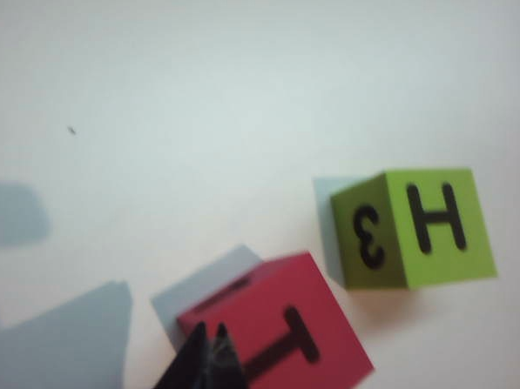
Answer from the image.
Would pulling the red block at (294, 338) toward the green block at (410, 225) mean dragging it to the left in the image?
Answer: No
Suppose the robot wants the green block at (410, 225) dead centre in its view. Should it rotate the camera left or right?
Answer: Right
